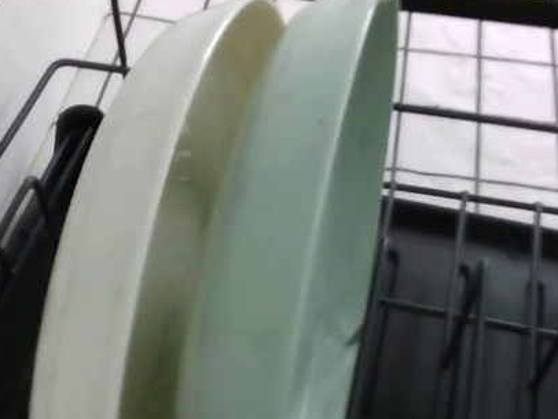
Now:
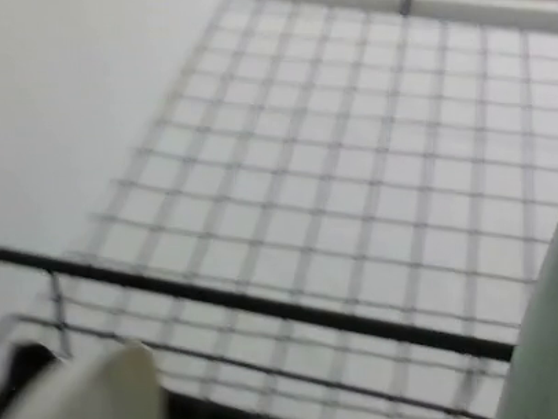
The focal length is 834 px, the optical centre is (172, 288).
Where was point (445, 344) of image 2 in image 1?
out of view
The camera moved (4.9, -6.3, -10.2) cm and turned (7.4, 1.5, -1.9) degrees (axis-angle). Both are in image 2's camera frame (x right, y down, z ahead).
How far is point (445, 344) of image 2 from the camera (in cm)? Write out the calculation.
In image 1: out of view, so can't triangulate
Depth ≈ 39.8 cm
